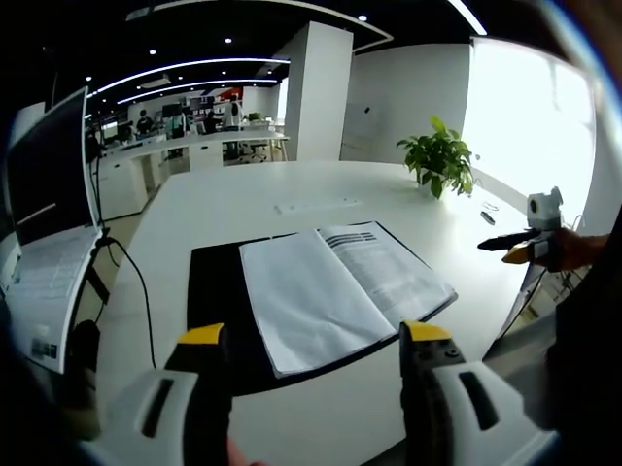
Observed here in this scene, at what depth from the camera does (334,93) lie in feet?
8.129

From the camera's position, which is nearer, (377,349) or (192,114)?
(377,349)

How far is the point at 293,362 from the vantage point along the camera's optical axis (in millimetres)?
228

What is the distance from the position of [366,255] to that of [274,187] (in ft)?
1.520

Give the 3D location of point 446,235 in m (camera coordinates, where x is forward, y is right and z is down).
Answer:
(0.557, 0.425, 0.007)

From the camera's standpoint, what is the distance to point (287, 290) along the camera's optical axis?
0.336 metres

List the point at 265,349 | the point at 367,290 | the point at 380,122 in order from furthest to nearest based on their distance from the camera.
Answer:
the point at 380,122
the point at 367,290
the point at 265,349

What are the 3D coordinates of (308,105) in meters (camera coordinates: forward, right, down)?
(2.450, -0.070, -1.777)

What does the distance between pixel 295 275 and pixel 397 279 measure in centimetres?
19.4

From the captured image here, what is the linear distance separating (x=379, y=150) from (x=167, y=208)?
3132mm

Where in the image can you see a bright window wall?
(525, 116)

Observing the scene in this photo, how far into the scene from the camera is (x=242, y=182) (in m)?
0.780

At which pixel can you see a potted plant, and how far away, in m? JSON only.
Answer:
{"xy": [439, 160], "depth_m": 0.721}

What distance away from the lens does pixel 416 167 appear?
2.679 ft

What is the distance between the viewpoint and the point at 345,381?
0.211 m

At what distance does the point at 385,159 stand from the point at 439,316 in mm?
3069

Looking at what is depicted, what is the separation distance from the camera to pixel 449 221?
647 mm

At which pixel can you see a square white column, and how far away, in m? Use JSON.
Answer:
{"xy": [320, 92], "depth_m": 2.394}

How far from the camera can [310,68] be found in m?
2.124

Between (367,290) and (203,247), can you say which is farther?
(203,247)
